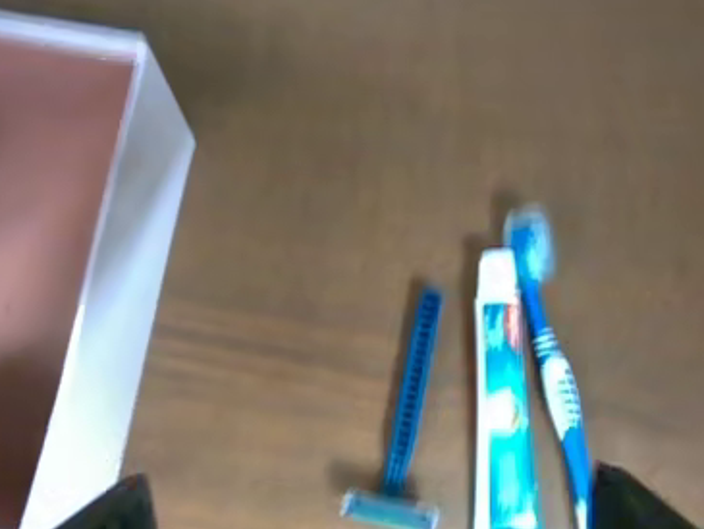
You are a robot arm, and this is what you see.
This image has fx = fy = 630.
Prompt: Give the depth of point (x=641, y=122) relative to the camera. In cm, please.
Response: The depth is 34.9 centimetres.

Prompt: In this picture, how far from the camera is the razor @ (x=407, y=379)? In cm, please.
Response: Its depth is about 30.6 centimetres.

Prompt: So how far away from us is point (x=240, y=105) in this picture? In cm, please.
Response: It's 34.2 centimetres away.

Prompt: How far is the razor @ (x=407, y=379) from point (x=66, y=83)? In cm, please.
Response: It comes to 21.3 centimetres.

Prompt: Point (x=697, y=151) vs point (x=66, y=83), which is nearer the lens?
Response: I'd say point (x=66, y=83).

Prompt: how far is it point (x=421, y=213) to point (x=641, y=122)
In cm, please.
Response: Best guess: 13.5 centimetres.

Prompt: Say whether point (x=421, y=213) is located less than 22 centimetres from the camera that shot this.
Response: nope

